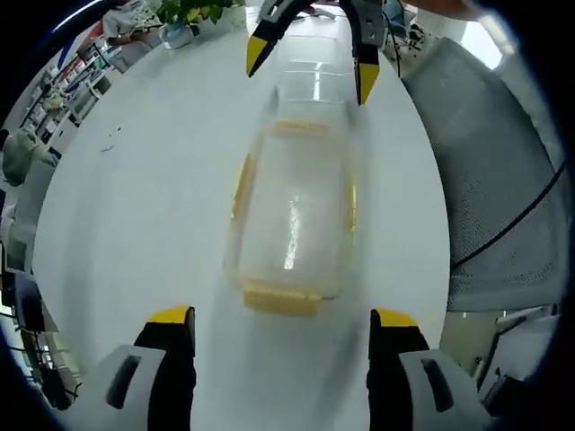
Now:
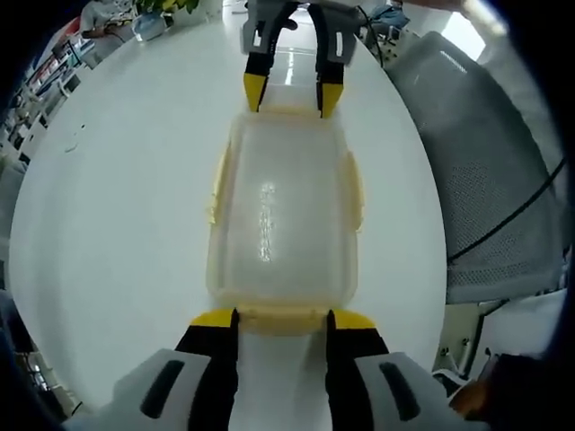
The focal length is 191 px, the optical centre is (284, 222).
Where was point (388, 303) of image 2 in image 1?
[385, 300]
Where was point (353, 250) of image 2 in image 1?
[353, 249]
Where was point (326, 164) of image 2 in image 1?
[334, 171]
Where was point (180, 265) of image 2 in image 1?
[203, 252]
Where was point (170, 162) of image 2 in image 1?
[199, 167]
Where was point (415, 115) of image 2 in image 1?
[429, 123]
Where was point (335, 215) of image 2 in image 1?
[339, 217]
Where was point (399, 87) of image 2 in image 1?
[414, 96]
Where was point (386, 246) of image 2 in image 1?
[386, 247]
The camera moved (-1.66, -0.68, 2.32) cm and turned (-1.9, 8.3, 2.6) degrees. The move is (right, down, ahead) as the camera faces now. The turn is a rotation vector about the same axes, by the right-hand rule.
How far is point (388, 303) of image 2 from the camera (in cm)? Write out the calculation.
Same point in image 1: (385, 300)
Lens distortion: too large to triangulate
Estimated depth ≈ 13.4 cm
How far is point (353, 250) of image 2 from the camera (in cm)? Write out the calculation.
Same point in image 1: (353, 249)
Lens distortion: small
With the camera's turn undone = (353, 249) rotated by (1.9, -8.3, -2.6) degrees = (324, 239)
Shift in x = 324 − 353 = -29 px
Pixels from centre = 324 − 284 = 40 px
Depth = (focal length × move right − pixels from centre × move ahead) ÷ shift = (191 × (-1.66) − 40 × 2.32) ÷ (-29) = (-317.06 − 92.8) ÷ (-29) = -409.86 ÷ (-29) = 14.1 cm
